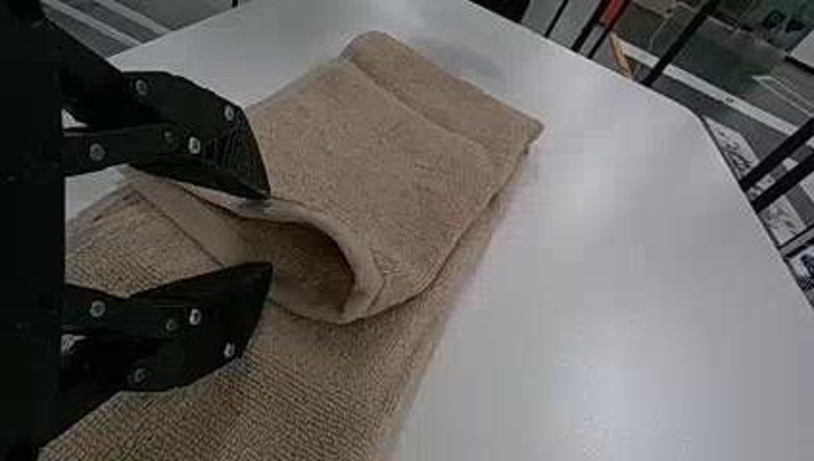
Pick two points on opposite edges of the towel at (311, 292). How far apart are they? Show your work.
Physical span ≈ 17.4 cm
Opposite edges: (106, 196), (431, 349)
Span in the image = √((431 − 106)² + (349 − 196)²) = 359 px
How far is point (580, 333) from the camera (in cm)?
25.2
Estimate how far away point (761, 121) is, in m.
4.183
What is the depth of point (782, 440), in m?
0.249
